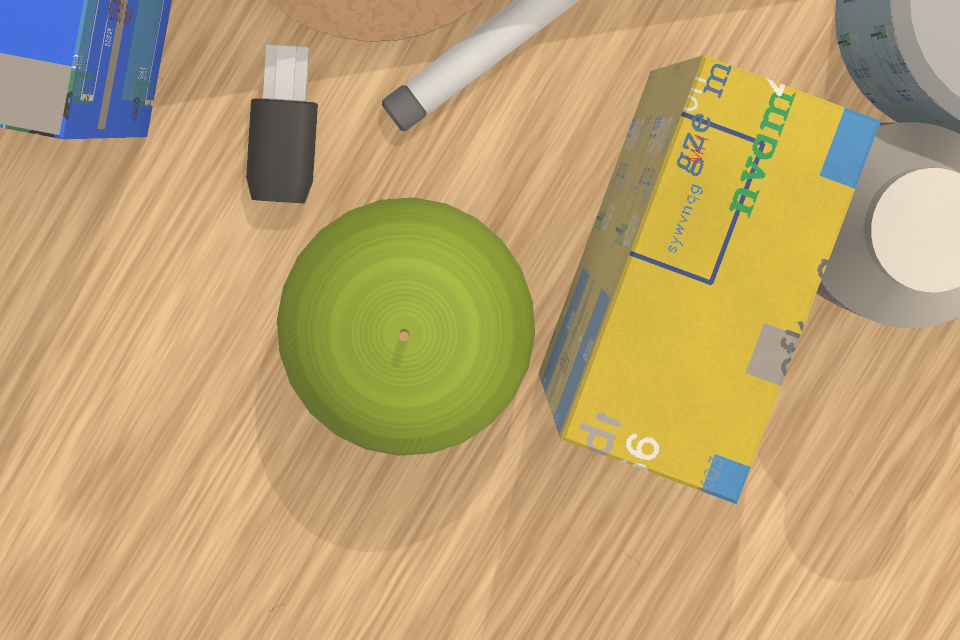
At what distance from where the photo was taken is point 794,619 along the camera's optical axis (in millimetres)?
892

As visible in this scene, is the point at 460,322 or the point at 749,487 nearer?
the point at 460,322

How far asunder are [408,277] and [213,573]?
0.119 metres

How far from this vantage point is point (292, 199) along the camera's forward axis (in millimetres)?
871

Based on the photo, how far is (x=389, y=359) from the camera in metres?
0.823

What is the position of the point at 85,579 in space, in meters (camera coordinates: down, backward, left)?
(0.073, -0.890, 0.110)

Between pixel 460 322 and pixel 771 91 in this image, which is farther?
pixel 460 322

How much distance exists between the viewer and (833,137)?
69.3 cm

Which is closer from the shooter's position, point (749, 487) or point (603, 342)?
point (603, 342)

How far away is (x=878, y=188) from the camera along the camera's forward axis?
0.781 meters

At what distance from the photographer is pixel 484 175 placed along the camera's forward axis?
88.4cm

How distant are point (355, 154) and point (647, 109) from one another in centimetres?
9.6

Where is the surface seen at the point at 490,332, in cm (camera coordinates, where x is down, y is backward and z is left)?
(0.3, -82.9, -0.3)

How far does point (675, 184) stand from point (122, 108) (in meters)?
0.174

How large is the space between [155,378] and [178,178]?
56 mm

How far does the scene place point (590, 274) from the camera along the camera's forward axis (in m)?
0.812

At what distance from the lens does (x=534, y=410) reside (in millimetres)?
888
